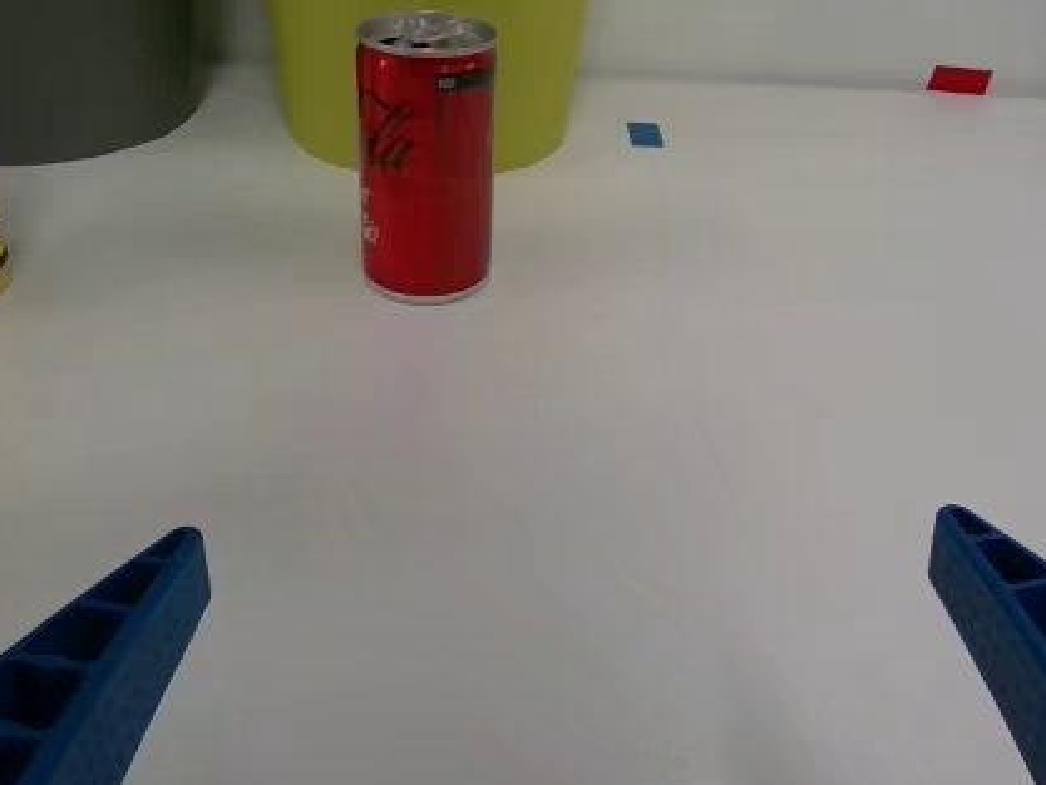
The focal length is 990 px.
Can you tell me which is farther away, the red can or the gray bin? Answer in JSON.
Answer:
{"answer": "gray bin"}
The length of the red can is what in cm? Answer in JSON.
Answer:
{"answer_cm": 11.4}
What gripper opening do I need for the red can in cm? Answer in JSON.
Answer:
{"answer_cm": 4.9}
